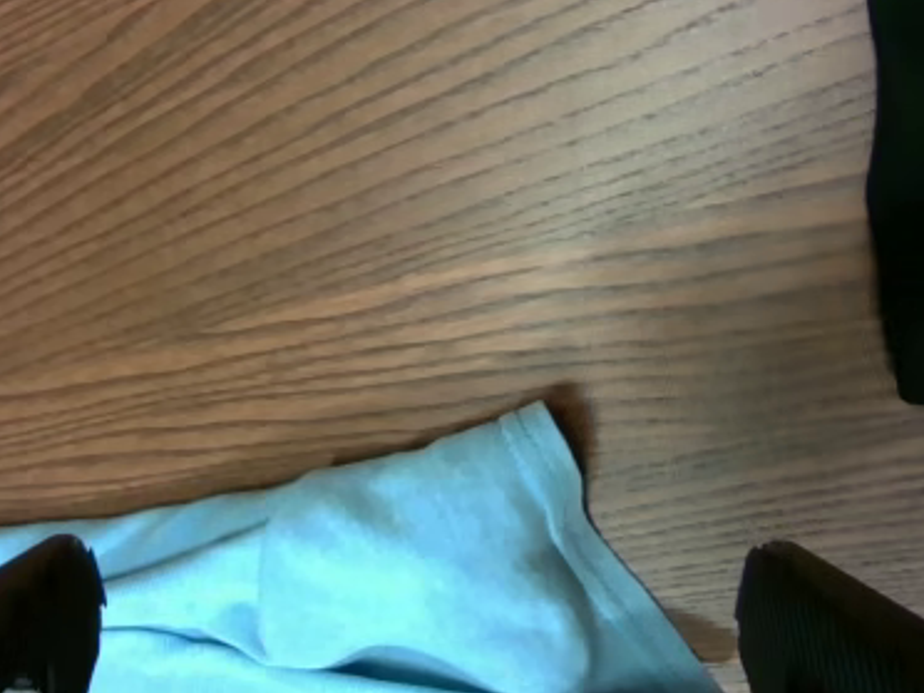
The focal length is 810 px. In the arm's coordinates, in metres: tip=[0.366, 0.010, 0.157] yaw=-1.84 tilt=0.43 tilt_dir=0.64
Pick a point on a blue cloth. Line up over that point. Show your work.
Blue cloth: pixel (393, 597)
Spot straight below the gripper: (605, 315)
Offset right in the image ≈ -0.058 m
Offset up in the image ≈ -0.090 m
Image right, in the arm's axes = (cos(yaw), sin(yaw)) = (cos(-1.84), sin(-1.84)) = (-0.266, -0.964)
Image up, in the arm's axes = (-sin(yaw), cos(yaw)) = (0.964, -0.266)
Move = offset right * image right + offset up * image up = -0.058 * (-0.266, -0.964) + (-0.090) * (0.964, -0.266) = (-0.071, 0.080) m
Goal = tip + move = (0.366, 0.010) + (-0.071, 0.080) = (0.295, 0.090) m
Length of the move = sqrt((-0.071)^2 + 0.080^2) = 0.107 m
Lined up already (within 0.02 m)? 0.107 >= 0.02, so no
